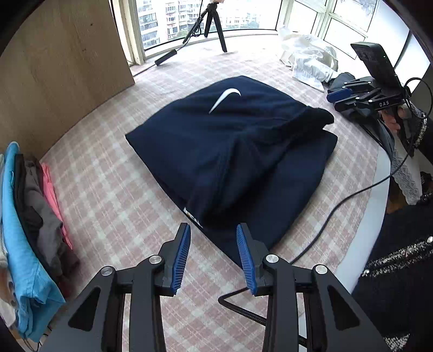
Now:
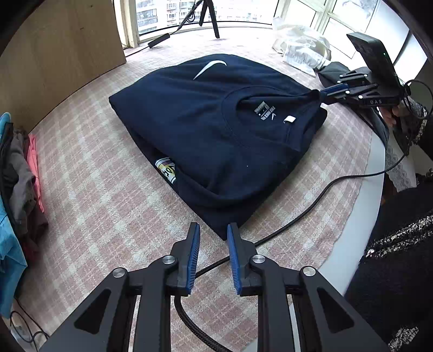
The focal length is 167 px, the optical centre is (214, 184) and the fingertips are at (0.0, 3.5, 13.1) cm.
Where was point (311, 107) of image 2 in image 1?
[321, 133]
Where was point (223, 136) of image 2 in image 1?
[241, 179]
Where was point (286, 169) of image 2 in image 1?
[299, 205]
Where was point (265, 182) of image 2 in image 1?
[281, 220]
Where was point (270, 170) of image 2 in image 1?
[285, 209]
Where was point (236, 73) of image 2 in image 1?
[249, 105]
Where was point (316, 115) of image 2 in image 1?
[326, 141]
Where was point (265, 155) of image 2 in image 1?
[280, 193]
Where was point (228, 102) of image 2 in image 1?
[244, 140]
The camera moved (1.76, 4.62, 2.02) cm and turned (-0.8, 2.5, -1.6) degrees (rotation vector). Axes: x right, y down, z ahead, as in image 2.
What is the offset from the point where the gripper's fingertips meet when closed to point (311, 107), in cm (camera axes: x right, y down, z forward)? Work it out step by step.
In image 1: (321, 133)
Lens distortion: too large to triangulate
Depth ~ 20.9 cm
Right of the camera ~ 15.2 cm
Down from the camera ~ -12.1 cm
From the fingertips = (right, down, depth) - fingertips = (15.2, -12.1, 20.9) - (0.0, 3.5, 13.1) = (15.2, -15.6, 7.8) cm
Is that point where the fingertips would close? no
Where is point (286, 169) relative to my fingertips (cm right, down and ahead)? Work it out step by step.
In image 1: (299, 205)
Lens distortion: too large to triangulate
Depth ~ 16.8 cm
Right of the camera ~ 7.8 cm
Down from the camera ~ -1.6 cm
From the fingertips = (right, down, depth) - fingertips = (7.8, -1.6, 16.8) - (0.0, 3.5, 13.1) = (7.8, -5.1, 3.7) cm
Is that point where the fingertips would close? no
